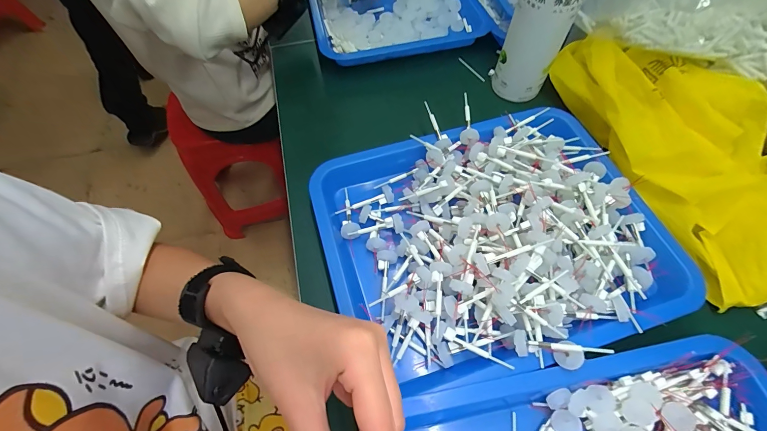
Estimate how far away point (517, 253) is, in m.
0.30
